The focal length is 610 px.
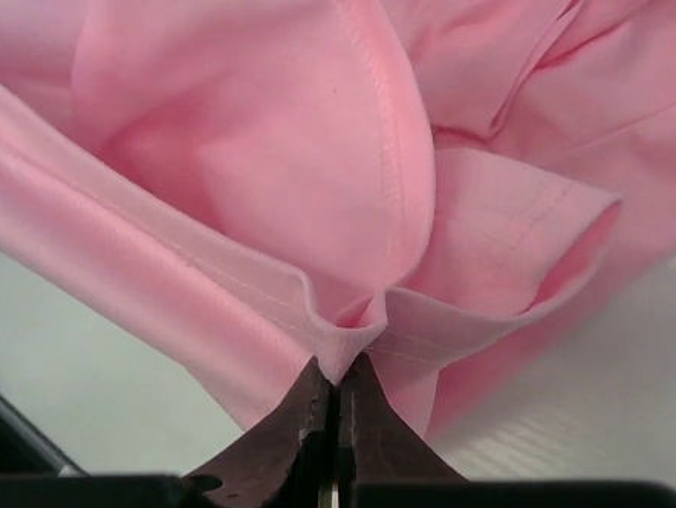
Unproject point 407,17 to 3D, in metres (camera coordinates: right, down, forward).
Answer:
(0.034, -0.115, 0.300)

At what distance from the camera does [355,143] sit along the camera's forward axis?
228 millimetres

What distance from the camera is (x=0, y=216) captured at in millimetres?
194

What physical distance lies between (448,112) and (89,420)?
1.201 ft

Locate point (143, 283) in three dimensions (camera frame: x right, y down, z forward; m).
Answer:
(-0.057, 0.009, 0.180)

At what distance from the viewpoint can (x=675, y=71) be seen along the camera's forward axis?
0.819 ft

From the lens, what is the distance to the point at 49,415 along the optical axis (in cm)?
50.4

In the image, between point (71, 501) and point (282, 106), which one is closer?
point (71, 501)

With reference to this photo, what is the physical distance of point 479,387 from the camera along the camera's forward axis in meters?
0.287

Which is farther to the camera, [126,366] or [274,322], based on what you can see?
[126,366]

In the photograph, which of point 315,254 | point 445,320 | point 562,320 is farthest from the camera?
point 562,320

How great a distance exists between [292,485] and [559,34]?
250 mm

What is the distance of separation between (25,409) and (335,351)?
49.6cm

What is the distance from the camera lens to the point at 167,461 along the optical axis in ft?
1.367

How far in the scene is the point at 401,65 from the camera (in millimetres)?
218

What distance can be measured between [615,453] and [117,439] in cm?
35.1

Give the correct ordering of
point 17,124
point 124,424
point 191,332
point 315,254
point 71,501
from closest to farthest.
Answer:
point 71,501
point 191,332
point 17,124
point 315,254
point 124,424

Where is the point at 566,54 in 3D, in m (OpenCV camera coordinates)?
(0.102, -0.089, 0.268)

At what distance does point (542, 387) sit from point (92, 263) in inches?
7.89

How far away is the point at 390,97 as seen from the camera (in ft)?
0.724

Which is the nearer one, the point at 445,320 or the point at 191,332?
the point at 445,320

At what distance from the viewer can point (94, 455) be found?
464 millimetres

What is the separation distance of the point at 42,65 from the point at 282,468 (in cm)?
24.4
